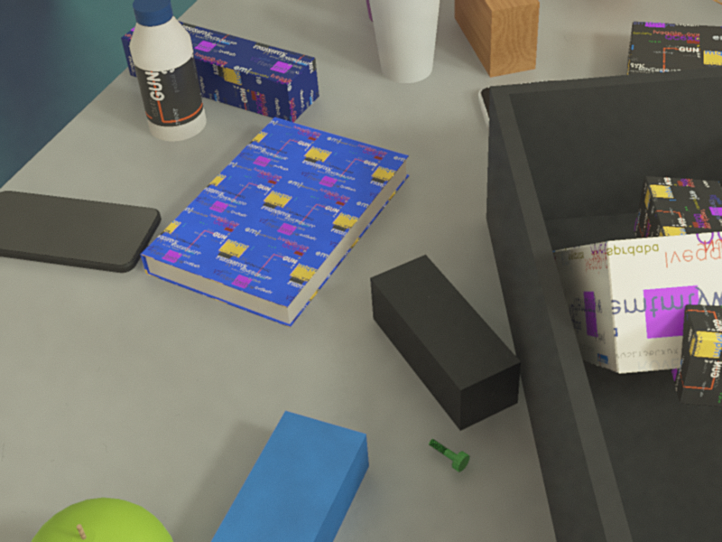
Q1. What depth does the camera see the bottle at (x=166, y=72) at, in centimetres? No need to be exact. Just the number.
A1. 86

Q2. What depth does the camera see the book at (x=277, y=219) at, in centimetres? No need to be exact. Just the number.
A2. 79

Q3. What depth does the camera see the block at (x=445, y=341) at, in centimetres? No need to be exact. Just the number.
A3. 67

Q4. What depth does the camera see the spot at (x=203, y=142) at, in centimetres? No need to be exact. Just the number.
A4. 90

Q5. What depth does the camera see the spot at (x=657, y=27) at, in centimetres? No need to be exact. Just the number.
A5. 93

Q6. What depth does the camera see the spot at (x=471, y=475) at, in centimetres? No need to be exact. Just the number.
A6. 64

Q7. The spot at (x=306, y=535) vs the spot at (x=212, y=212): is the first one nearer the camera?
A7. Yes

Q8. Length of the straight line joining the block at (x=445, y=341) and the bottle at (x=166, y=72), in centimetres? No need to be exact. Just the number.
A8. 35

